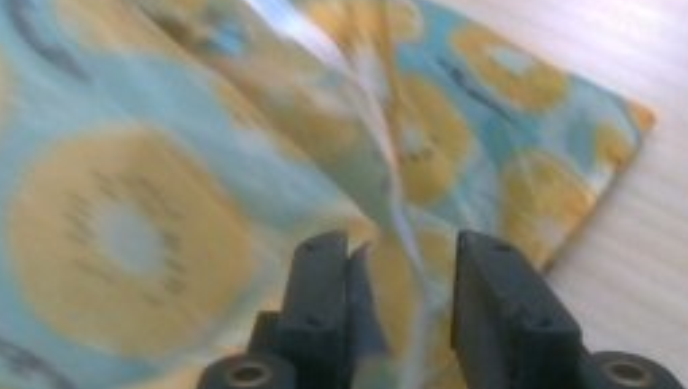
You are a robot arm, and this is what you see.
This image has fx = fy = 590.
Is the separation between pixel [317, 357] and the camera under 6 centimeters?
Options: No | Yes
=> No
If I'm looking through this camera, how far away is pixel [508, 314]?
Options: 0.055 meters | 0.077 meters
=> 0.077 meters
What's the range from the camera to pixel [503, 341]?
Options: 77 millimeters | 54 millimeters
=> 77 millimeters
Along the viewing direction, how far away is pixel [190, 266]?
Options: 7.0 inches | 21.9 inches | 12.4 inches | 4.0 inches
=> 4.0 inches
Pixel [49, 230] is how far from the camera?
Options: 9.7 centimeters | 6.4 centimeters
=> 9.7 centimeters
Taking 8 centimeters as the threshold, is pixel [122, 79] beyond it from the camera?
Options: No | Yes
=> Yes
